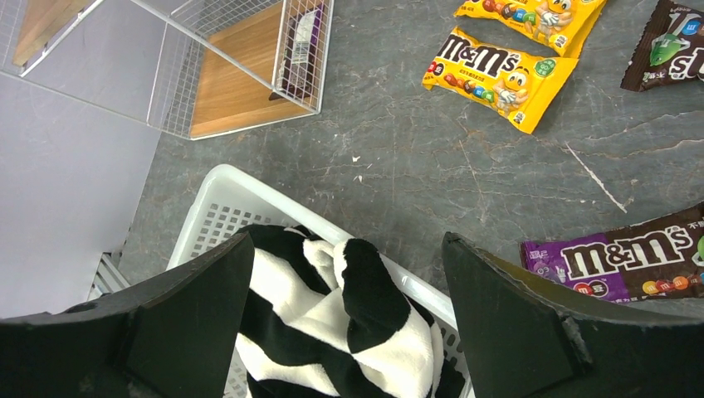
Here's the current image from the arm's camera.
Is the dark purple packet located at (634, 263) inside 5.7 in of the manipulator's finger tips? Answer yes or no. No
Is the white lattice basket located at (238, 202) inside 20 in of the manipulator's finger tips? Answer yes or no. Yes
